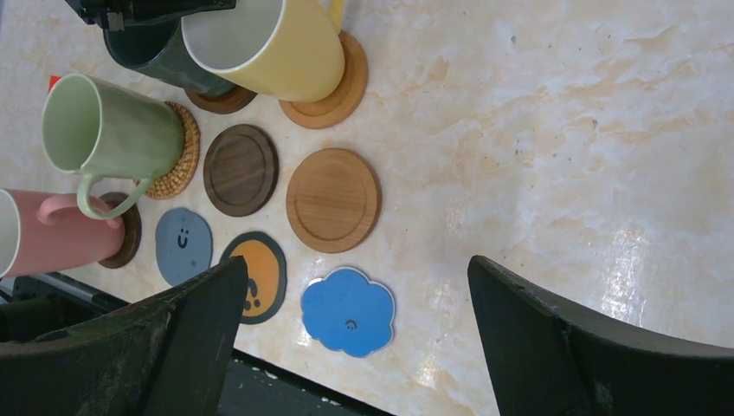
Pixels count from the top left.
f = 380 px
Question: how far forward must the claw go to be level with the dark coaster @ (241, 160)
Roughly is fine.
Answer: 19 cm

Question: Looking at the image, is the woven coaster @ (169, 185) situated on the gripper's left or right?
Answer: left

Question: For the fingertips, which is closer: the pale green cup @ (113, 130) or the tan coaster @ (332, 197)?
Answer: the tan coaster

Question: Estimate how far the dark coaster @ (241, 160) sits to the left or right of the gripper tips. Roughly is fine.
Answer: left: 12 cm

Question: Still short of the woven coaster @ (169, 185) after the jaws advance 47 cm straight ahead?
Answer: no

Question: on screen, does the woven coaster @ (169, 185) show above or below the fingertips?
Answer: above

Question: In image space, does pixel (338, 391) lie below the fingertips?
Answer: yes

